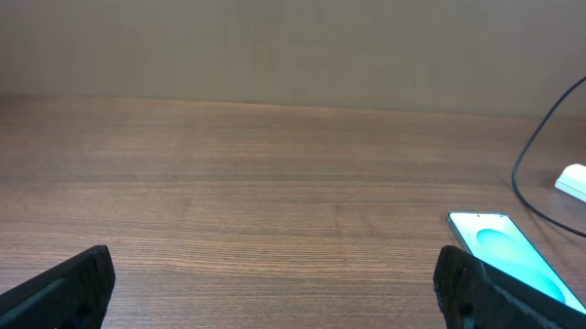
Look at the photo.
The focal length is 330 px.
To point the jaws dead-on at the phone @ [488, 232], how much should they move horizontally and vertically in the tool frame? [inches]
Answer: The alignment correction needed for the phone @ [488, 232] in the gripper's own frame is 8.8 in to the right and 6.5 in down.
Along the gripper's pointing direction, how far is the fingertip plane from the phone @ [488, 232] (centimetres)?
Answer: 20.3 cm more.
